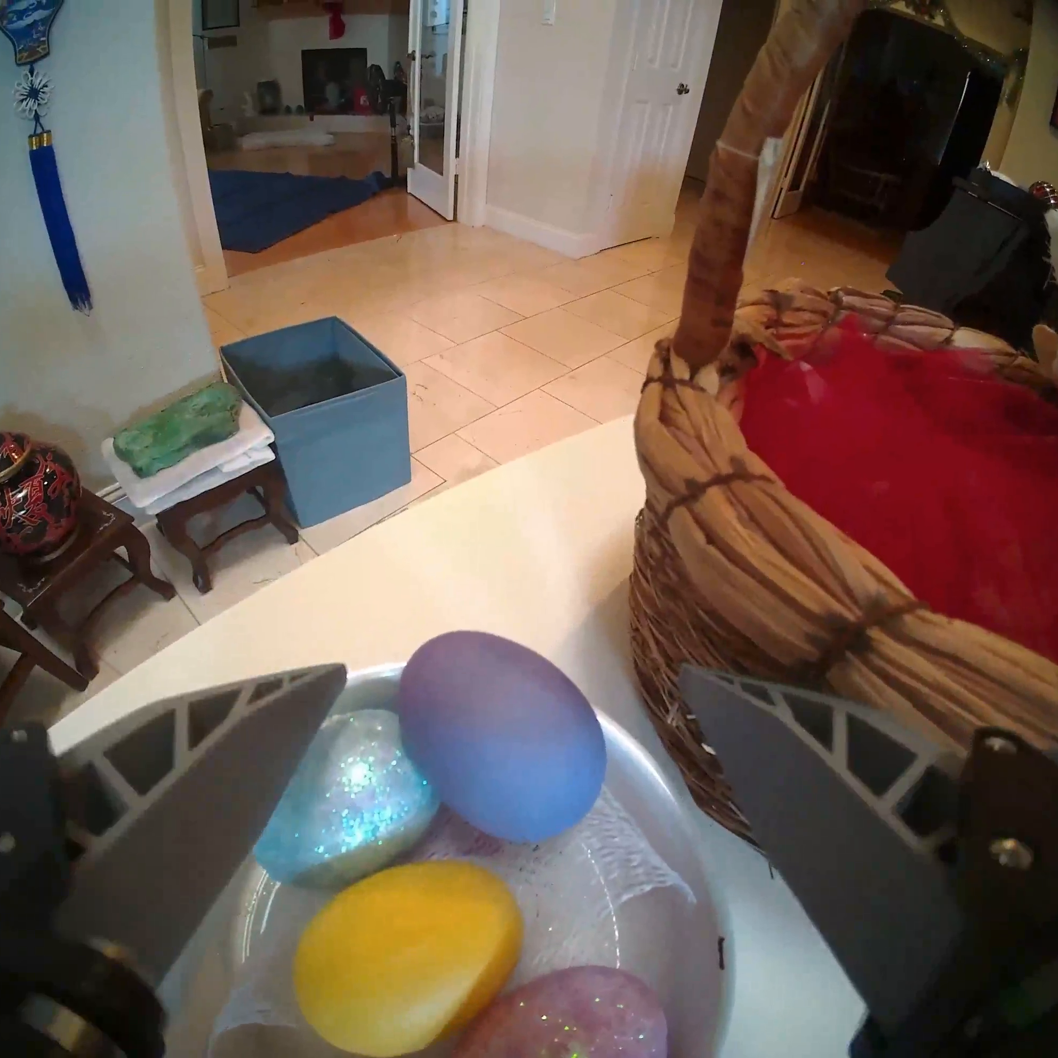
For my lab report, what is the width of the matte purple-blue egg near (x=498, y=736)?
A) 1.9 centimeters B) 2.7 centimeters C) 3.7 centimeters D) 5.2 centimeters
D

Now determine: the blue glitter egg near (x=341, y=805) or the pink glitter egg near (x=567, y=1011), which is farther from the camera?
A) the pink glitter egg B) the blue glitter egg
B

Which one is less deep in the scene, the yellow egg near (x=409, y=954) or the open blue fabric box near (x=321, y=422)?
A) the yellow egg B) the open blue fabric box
A

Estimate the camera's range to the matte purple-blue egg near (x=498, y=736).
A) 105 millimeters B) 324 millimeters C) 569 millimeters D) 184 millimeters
A

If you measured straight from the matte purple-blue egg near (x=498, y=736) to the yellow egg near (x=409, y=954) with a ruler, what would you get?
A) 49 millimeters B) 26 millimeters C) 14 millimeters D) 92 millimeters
A

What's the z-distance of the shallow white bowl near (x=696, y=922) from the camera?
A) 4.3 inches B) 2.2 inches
A

